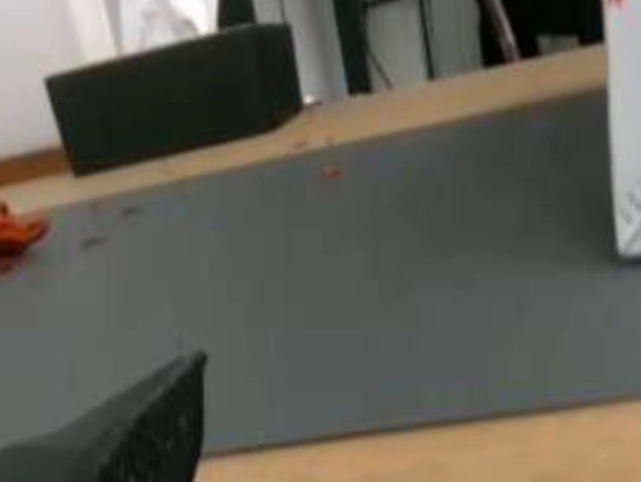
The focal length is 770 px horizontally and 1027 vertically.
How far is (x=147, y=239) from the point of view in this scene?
19.72 inches

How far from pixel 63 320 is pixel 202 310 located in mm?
87

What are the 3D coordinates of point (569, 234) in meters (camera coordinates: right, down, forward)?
(0.102, -0.002, 0.305)

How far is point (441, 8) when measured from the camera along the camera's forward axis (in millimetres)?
2102

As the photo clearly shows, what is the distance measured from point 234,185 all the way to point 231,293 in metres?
0.234

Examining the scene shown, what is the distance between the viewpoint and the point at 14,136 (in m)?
0.961

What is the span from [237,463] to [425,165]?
0.940 ft

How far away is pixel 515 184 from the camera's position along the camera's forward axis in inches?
15.48

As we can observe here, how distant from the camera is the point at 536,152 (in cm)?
44.2

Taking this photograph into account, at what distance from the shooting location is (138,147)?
0.828m

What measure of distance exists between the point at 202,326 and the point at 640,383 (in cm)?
19.0

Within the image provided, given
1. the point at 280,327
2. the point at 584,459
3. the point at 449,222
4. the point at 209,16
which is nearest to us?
the point at 584,459

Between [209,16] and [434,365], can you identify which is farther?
[209,16]

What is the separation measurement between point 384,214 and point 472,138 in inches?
5.59

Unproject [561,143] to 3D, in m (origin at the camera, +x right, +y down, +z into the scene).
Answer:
(0.142, -0.044, 0.442)

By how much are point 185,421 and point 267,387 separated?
0.146 metres

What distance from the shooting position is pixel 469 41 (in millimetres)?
2432

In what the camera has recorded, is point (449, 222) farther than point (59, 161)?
No

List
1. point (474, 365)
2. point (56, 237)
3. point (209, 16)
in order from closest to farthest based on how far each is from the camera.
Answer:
point (474, 365) → point (56, 237) → point (209, 16)

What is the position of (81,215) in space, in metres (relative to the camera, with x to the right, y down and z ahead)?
(-0.181, -0.012, 0.640)

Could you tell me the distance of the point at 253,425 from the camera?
0.241 metres

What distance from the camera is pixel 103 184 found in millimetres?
752

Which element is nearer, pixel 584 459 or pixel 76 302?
pixel 584 459
